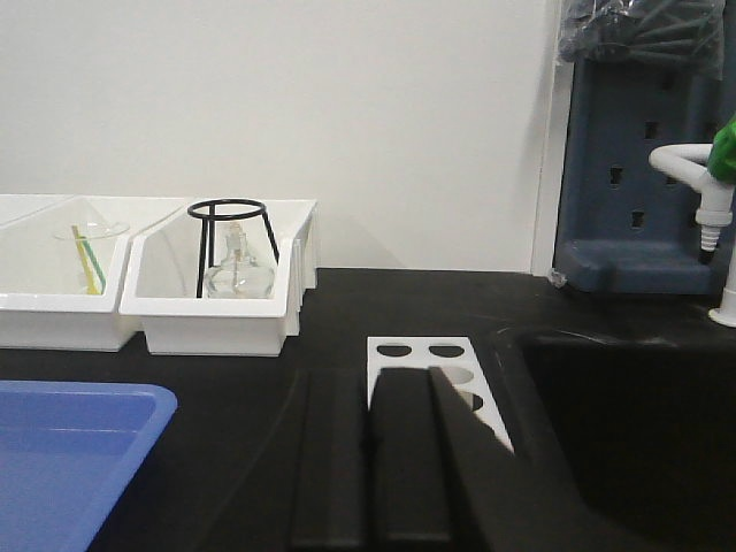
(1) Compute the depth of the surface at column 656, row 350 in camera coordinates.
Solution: 58.9 cm
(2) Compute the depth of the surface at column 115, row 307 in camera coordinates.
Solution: 53.5 cm
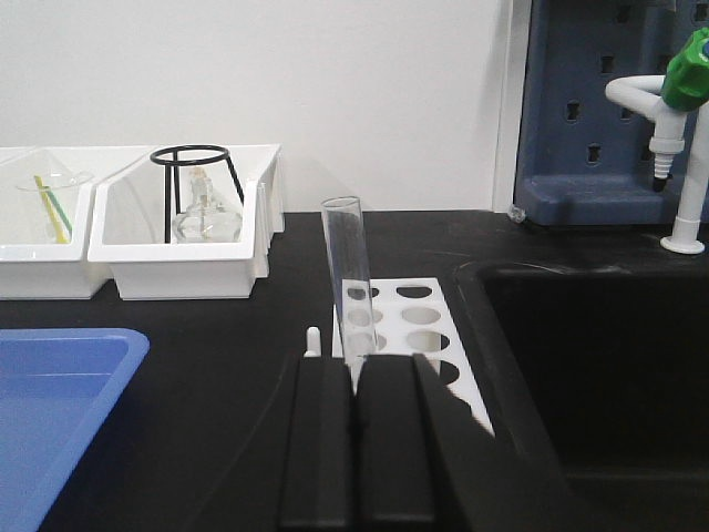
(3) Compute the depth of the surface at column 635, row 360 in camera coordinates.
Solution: 62.6 cm
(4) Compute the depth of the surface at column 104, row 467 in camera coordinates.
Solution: 34.8 cm
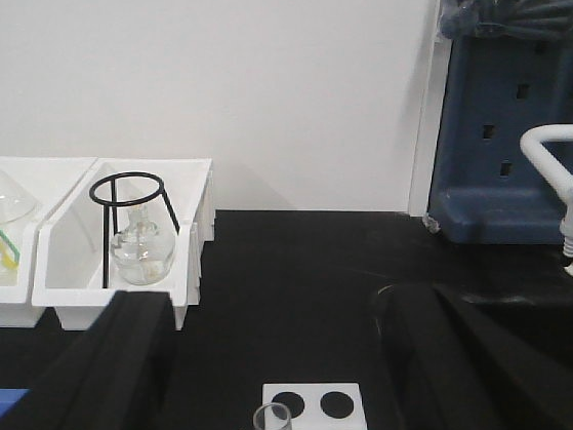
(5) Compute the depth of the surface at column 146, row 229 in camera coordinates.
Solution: 60.5 cm
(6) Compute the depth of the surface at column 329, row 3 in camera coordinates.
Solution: 64.3 cm
